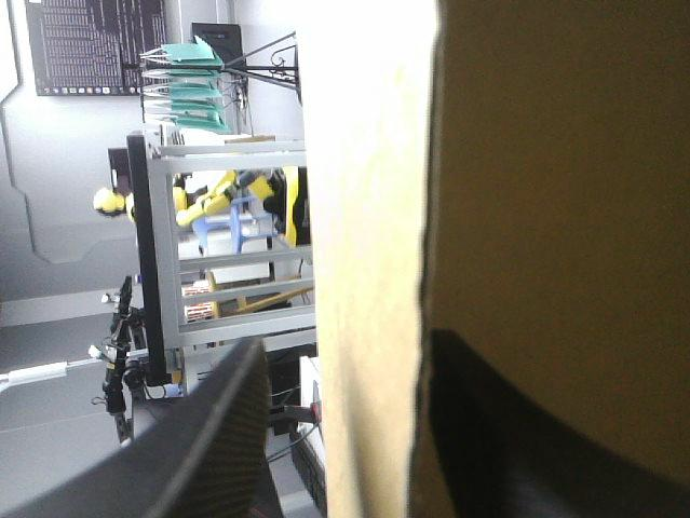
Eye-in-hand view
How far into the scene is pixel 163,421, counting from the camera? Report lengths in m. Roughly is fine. Depth: 0.08m.
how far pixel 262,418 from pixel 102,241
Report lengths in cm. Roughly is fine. That's roughly 519cm.
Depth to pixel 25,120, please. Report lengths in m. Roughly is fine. Maybe 4.43m.
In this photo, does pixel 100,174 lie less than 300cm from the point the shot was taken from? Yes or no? No
